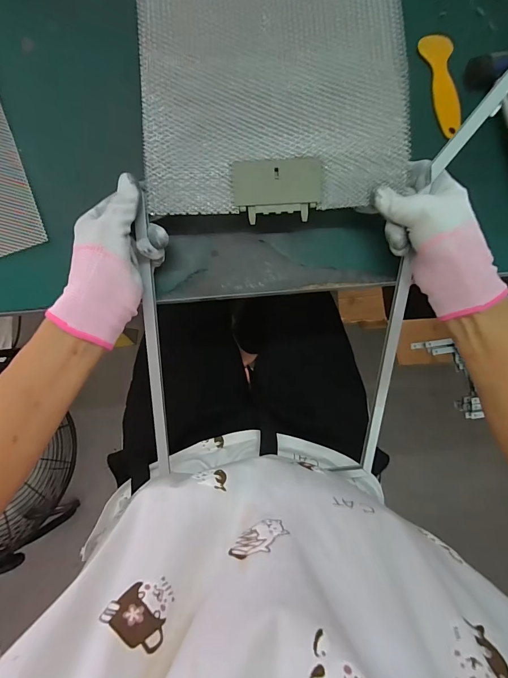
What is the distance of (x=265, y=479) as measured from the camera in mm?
302

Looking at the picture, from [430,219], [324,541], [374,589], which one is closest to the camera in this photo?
[374,589]

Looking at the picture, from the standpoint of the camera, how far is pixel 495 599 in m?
0.216

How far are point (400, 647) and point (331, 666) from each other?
0.158 feet

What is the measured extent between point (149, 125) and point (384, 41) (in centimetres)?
23.3

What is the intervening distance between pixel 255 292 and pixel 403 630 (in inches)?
11.41

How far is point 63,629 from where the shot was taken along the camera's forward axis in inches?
6.67

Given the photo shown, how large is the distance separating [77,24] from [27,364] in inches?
15.17

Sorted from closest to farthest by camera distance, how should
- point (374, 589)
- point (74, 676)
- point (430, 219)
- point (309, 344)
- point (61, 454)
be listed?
point (74, 676), point (374, 589), point (430, 219), point (309, 344), point (61, 454)

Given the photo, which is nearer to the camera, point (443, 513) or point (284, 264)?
point (284, 264)

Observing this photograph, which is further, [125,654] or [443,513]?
[443,513]

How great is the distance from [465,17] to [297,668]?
62.5cm

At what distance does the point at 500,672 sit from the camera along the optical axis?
17.1cm

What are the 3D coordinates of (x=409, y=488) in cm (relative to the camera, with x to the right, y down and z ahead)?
(47.4, 45.5, 103.2)

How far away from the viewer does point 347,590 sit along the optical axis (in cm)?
19.9

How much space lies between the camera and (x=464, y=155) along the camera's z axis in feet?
1.343

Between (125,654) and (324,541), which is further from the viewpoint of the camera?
(324,541)

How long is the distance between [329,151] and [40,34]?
0.345 m

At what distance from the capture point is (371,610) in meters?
0.192

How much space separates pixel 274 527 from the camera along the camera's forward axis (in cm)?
23.3

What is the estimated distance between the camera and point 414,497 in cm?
102.3

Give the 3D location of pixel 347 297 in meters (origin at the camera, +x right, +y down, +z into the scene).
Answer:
(0.256, -0.112, 0.923)

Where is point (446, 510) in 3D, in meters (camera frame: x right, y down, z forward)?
(0.538, 0.479, 0.946)
